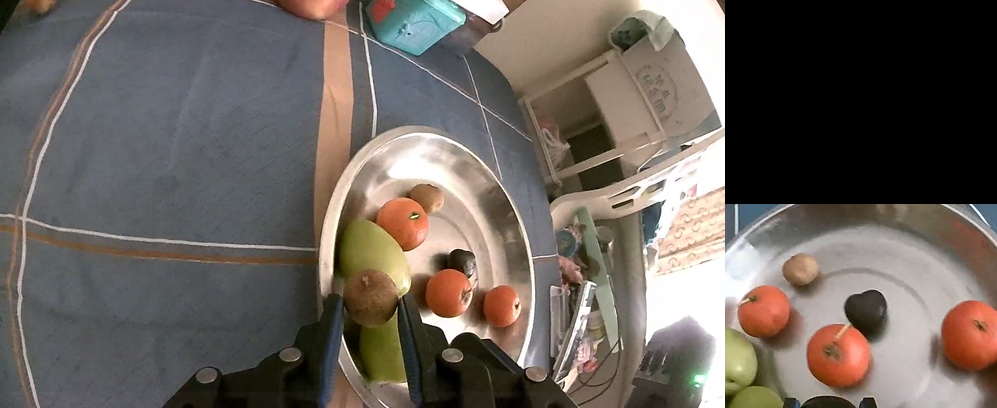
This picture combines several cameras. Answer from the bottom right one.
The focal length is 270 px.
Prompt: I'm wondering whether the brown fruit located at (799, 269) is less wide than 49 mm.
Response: yes

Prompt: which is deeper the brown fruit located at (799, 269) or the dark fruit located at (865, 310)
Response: the brown fruit

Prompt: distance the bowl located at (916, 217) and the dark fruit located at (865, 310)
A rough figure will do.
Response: around 3 in

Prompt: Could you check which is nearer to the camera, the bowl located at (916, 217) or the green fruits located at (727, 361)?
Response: the green fruits

